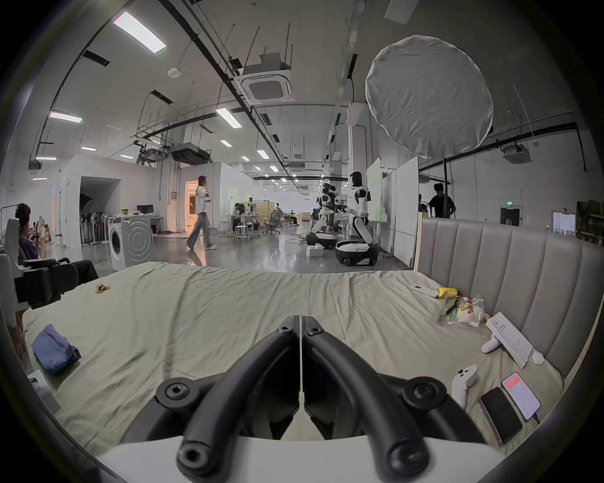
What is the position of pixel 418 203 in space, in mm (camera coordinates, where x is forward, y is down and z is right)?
(2203, -550, 1686)

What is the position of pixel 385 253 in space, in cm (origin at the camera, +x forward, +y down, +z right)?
(349.9, 24.1, 175.2)

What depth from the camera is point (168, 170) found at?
18.708 ft

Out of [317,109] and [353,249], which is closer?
[353,249]

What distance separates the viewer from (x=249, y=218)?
20.423 ft

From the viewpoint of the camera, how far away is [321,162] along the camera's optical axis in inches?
289.38

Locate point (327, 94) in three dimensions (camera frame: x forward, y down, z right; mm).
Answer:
(4451, -4777, 820)

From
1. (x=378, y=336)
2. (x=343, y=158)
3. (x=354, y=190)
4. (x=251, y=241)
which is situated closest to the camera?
(x=378, y=336)

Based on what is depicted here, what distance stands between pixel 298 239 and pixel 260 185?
3266 mm

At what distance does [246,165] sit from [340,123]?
4.344m

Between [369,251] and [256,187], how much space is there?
19.226 feet

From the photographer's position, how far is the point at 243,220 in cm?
586.0

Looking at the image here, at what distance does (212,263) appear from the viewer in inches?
119.70

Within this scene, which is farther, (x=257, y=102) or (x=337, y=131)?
(x=337, y=131)

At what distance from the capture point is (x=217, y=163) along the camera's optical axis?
6.364 meters

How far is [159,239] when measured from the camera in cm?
501.4

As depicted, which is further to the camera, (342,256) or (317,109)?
(317,109)

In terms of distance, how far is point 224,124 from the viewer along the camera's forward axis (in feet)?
18.287

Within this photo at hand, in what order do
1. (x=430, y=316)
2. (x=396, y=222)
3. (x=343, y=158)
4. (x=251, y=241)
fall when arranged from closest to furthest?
(x=430, y=316) → (x=396, y=222) → (x=251, y=241) → (x=343, y=158)

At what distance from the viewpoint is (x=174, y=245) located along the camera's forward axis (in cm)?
424.4

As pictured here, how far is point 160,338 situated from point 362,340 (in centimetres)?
57.4

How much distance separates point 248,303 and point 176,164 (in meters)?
8.369

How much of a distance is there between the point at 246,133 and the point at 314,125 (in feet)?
9.156
